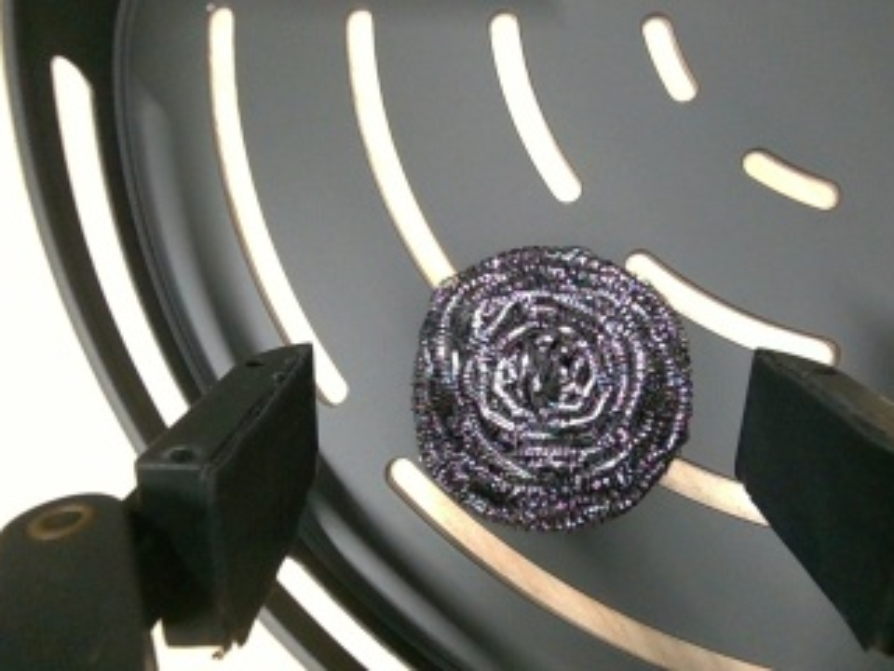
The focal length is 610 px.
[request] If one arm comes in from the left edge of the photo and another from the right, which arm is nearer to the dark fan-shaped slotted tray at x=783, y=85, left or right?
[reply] right
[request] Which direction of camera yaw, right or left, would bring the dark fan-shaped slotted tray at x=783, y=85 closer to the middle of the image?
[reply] right
